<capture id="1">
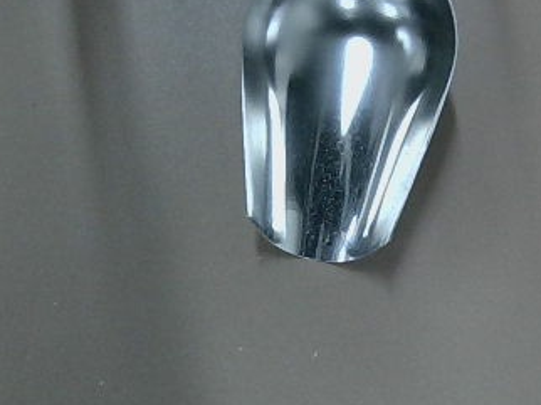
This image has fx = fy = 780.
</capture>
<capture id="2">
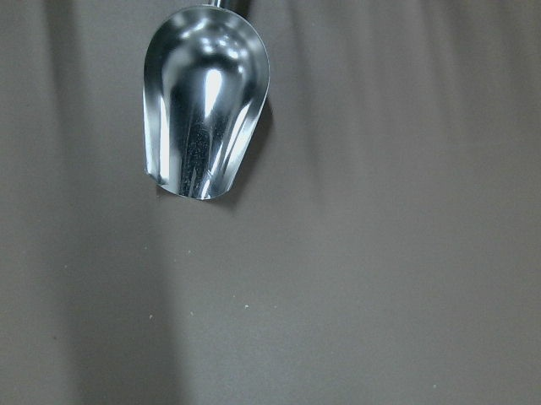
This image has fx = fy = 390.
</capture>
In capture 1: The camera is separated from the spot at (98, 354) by 380 mm.
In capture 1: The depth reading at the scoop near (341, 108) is 364 mm.
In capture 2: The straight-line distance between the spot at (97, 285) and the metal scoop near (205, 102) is 177 mm.
